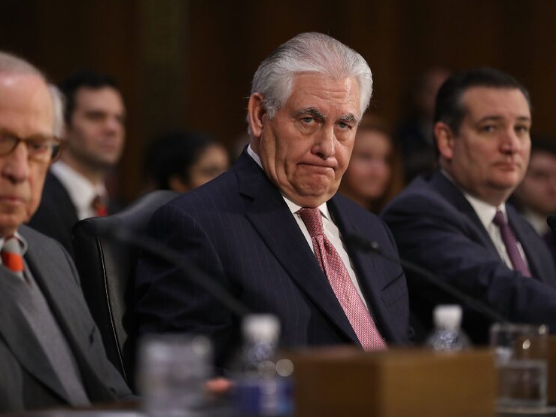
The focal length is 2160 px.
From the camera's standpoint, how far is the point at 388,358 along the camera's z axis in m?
3.40

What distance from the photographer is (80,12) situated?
15373 mm

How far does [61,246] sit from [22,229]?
0.32 meters

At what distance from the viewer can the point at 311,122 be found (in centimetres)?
646

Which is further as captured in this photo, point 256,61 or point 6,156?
point 256,61

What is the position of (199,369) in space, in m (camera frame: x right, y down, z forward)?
(-0.13, 0.26, 3.43)

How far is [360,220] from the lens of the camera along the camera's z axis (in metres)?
6.93

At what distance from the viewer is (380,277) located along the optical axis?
21.6 ft

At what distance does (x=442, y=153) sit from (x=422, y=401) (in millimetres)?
4948

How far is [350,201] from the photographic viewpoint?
7.16m

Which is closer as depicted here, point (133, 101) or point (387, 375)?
point (387, 375)

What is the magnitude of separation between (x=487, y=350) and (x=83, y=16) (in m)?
11.7

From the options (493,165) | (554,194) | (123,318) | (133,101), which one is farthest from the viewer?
(133,101)

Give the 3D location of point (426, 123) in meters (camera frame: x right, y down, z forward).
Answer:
(0.97, -0.56, 14.17)

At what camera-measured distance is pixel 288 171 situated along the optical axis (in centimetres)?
643

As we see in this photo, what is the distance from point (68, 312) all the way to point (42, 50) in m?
10.0

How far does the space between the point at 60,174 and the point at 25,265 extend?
5803 millimetres

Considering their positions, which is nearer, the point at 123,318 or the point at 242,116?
the point at 123,318

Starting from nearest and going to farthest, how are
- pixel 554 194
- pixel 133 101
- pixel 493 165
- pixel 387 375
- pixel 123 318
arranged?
pixel 387 375
pixel 123 318
pixel 493 165
pixel 554 194
pixel 133 101

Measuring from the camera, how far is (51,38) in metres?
15.2

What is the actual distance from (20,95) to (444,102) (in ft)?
11.8

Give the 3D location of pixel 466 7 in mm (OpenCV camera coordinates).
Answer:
(1306, -1392, 15002)

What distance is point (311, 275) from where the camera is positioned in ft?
19.9
